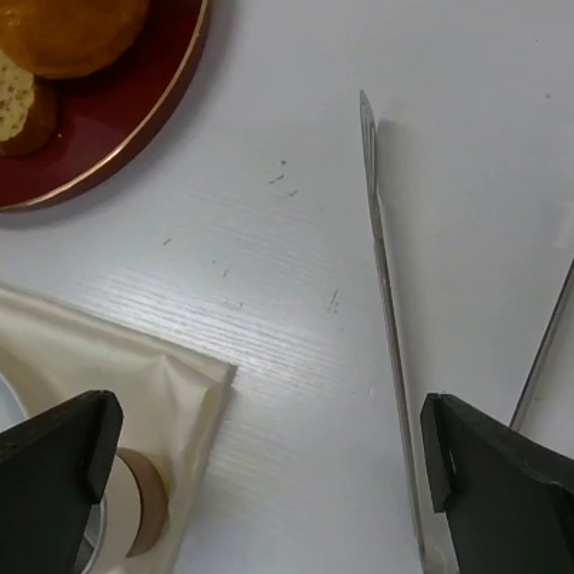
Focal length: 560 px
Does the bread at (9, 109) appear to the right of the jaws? no
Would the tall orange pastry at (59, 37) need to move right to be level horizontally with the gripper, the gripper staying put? yes
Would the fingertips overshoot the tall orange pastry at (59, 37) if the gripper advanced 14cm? no
